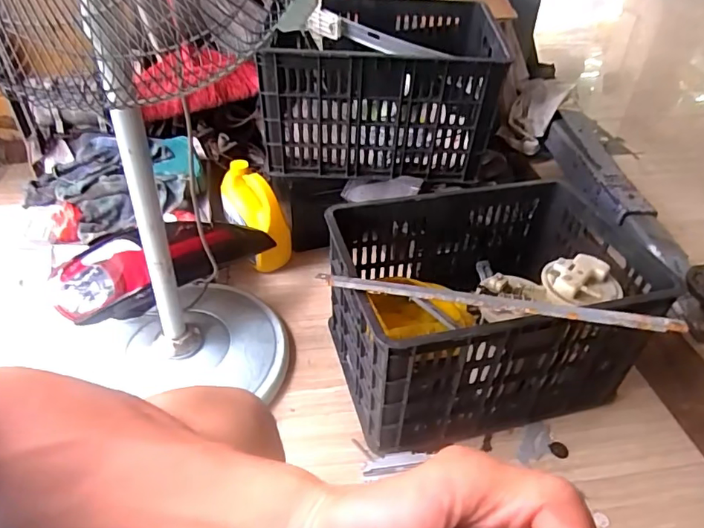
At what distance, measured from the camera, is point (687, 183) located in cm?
164.8

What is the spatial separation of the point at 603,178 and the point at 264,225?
920 mm

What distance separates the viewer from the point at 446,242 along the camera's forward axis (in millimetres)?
1025

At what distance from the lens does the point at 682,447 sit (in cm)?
84.5

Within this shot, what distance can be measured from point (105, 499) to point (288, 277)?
92.0 centimetres

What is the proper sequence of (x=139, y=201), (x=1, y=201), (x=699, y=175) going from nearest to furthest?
(x=139, y=201), (x=1, y=201), (x=699, y=175)

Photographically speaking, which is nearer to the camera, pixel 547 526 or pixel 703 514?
pixel 547 526

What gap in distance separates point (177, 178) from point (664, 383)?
3.447ft

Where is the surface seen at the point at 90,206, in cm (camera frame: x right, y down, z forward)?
(-52.9, -11.7, 101.4)

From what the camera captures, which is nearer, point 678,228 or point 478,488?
point 478,488

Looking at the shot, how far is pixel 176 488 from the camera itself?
0.224 meters

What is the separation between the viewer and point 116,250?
840mm

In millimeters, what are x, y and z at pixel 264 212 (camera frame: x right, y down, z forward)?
(-192, -113, 1098)

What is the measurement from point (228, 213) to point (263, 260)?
0.432ft

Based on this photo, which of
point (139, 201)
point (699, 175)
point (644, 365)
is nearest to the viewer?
point (139, 201)

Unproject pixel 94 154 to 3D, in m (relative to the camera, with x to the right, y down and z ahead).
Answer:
(-0.556, -0.236, 1.081)

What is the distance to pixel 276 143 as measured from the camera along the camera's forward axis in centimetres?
103.3

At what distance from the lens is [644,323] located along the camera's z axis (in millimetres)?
596

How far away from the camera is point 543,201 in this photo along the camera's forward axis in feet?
3.275

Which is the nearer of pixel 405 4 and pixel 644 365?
pixel 644 365

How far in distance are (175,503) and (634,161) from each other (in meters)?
1.905

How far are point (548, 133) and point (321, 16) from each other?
94.6 centimetres

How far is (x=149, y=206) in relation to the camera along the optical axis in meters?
0.726
